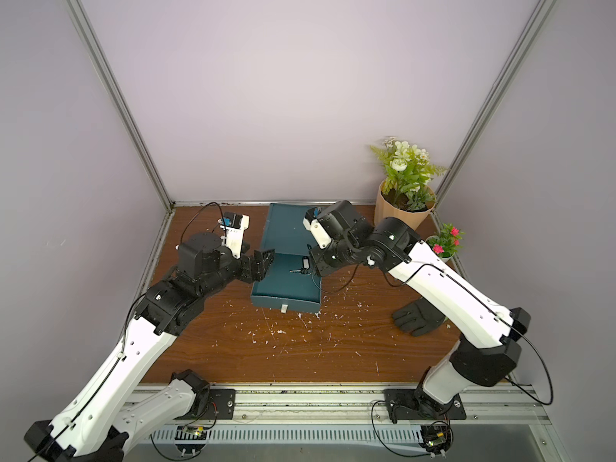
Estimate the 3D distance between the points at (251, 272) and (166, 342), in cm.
19.8
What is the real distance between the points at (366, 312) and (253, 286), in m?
0.41
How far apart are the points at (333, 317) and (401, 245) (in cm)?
53.2
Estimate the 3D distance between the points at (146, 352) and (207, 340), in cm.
48.3
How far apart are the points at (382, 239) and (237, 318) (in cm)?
62.6
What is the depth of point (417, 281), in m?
0.44
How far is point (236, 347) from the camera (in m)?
0.85
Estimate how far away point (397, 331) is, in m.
0.88
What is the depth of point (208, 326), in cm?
90.1
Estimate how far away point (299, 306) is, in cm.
71.9
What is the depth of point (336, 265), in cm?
60.6
